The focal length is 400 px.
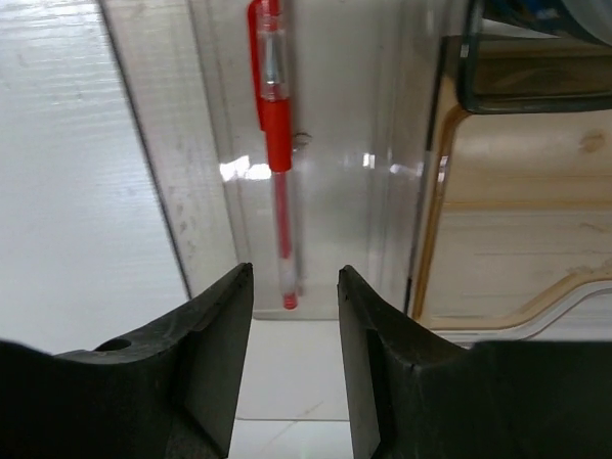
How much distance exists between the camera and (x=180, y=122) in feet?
0.540

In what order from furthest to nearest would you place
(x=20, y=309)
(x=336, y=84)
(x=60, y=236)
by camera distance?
(x=20, y=309), (x=60, y=236), (x=336, y=84)

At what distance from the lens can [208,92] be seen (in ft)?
0.514

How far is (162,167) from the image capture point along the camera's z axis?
0.177m

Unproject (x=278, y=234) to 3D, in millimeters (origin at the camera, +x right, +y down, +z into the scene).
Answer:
(-13, 2, 197)

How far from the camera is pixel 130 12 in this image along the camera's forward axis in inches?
5.53

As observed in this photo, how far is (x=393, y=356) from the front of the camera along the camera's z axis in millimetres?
68

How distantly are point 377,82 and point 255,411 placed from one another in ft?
0.811

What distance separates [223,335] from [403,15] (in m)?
0.121

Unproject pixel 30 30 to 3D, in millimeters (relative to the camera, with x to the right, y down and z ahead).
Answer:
(-101, -73, 145)

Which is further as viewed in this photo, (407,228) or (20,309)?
(20,309)

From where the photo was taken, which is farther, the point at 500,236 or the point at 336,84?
the point at 500,236

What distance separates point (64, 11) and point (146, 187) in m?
0.074

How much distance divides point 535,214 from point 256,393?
0.210 metres

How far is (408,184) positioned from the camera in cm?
17.7

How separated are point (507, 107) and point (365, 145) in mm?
80

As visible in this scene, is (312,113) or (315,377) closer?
(312,113)

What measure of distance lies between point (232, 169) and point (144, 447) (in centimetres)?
13.0

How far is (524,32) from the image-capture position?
0.132 metres

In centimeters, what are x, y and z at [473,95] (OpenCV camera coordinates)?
(3.8, -3.0, 8.9)

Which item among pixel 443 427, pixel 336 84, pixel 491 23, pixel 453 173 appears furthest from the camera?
pixel 453 173

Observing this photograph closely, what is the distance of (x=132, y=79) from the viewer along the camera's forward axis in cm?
15.5

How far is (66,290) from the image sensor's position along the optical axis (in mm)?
227
